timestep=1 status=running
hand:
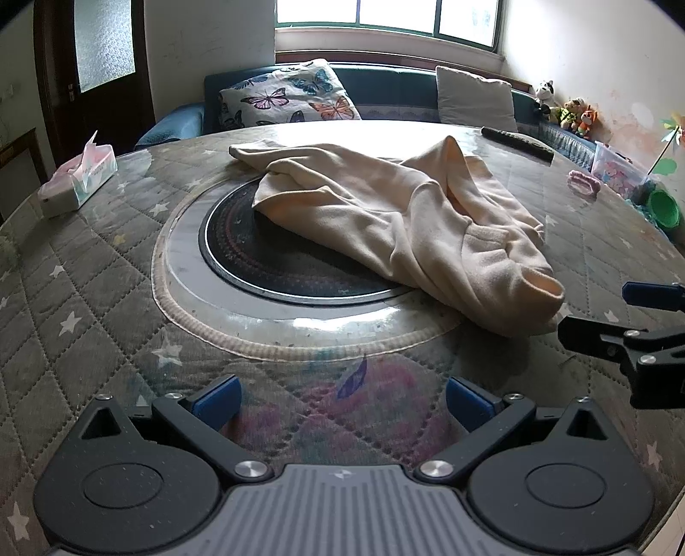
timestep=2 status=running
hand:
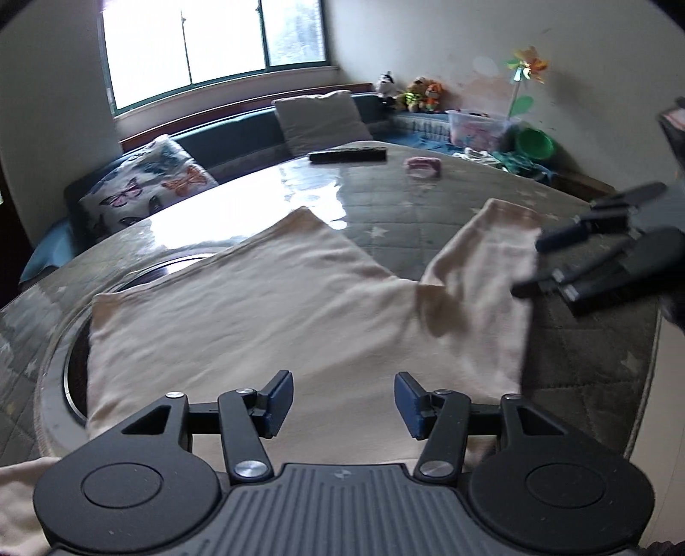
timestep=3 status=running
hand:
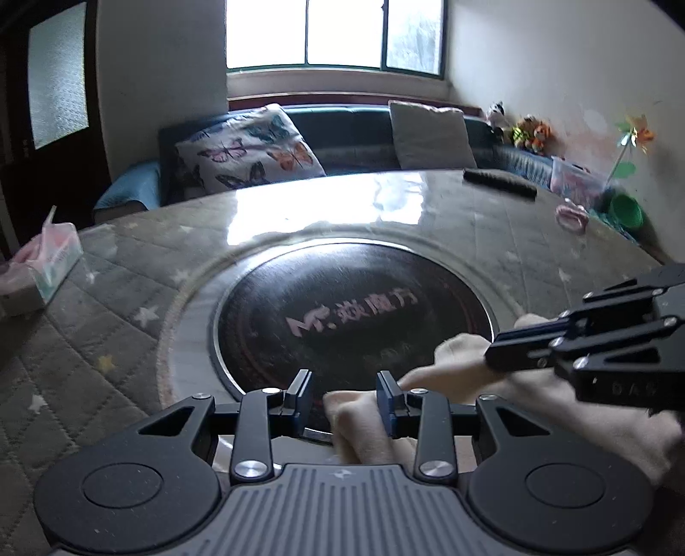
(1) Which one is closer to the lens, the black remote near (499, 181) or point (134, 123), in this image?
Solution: the black remote near (499, 181)
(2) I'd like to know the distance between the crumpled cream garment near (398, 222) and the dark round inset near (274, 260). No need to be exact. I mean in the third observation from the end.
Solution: 102mm
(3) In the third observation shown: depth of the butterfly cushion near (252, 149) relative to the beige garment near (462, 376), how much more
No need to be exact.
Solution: 1135mm
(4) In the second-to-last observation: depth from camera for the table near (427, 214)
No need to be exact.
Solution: 370mm
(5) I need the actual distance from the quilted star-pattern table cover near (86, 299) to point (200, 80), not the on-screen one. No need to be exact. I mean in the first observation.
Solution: 1843mm
